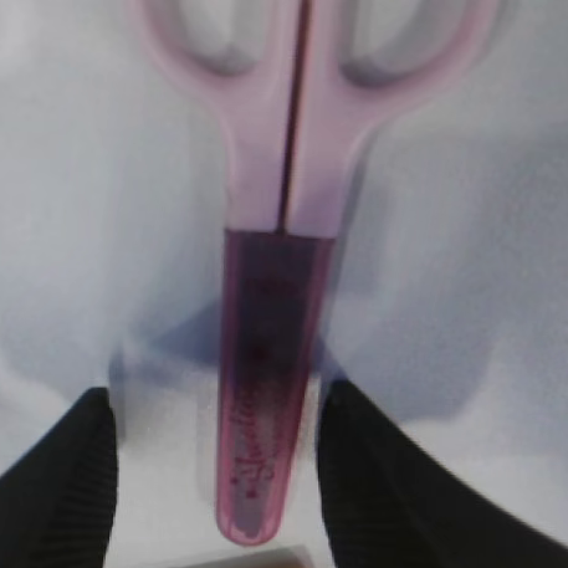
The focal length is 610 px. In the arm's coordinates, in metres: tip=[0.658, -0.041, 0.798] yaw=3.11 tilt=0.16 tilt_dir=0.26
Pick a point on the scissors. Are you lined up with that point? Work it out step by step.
Scissors: at (277, 311)
Spot straight below the gripper: (214, 402)
Gap right in the image ≈ 0.011 m
Gap up in the image ≈ 0.023 m
Image right, in the arm's axes = (cos(yaw), sin(yaw)) = (cos(3.11), sin(3.11)) = (-1.000, 0.032)
Image up, in the arm's axes = (-sin(yaw), cos(yaw)) = (-0.032, -1.000)
Move = gap right × image right + gap up × image up = 0.011 × (-1.000, 0.032) + 0.023 × (-0.032, -1.000) = (-0.012, -0.023) m
Goal = tip + move = (0.658, -0.041) + (-0.012, -0.023) = (0.646, -0.064) m
Distance to move = √((-0.012)² + (-0.023)²) = 0.026 m
Lined up (within 0.02 m)? 0.026 ≥ 0.02, so no
